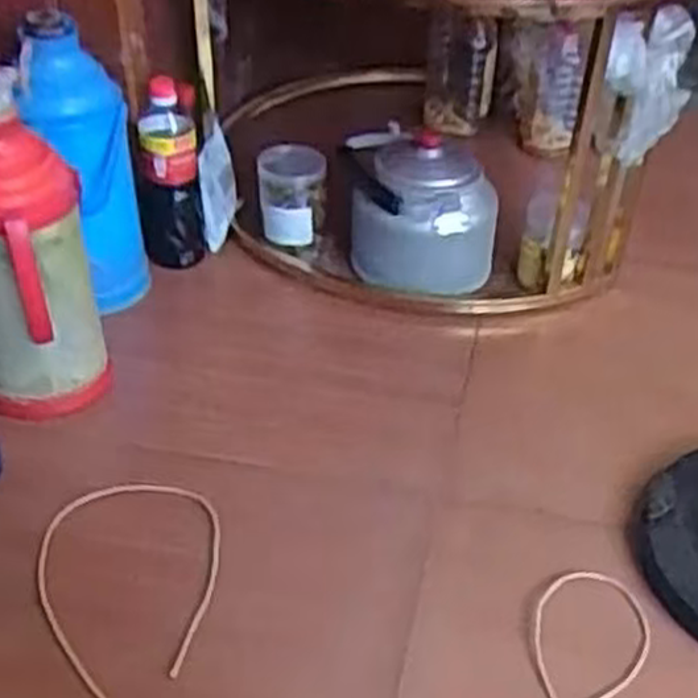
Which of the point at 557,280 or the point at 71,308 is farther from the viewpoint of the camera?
the point at 557,280

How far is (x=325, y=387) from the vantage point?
1.290m

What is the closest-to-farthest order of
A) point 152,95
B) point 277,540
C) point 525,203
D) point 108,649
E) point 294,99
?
point 108,649, point 277,540, point 152,95, point 525,203, point 294,99

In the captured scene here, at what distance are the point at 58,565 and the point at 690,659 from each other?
2.178ft

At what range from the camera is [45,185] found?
43.38 inches

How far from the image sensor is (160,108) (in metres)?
1.303

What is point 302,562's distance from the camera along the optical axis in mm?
1119

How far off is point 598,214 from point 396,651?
765 mm

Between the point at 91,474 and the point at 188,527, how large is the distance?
134mm

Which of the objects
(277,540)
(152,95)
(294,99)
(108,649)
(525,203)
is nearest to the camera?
(108,649)

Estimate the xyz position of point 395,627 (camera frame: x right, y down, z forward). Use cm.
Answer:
(4.7, 29.0, 105.1)

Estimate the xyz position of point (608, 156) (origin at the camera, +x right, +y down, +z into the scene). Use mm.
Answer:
(380, -280, 1507)

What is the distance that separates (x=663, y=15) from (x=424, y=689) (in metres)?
0.833

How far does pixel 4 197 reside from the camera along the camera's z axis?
1.078 metres

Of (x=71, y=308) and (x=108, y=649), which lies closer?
(x=108, y=649)

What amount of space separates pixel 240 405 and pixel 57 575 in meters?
0.311

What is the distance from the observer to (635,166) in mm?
1484

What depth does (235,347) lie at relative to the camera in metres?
1.341

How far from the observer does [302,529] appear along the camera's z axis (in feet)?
3.774

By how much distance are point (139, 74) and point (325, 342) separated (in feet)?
1.289

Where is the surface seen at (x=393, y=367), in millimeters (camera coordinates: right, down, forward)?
(61, 26, 1390)

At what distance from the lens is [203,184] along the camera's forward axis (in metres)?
1.421

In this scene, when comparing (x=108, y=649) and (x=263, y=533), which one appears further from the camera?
(x=263, y=533)
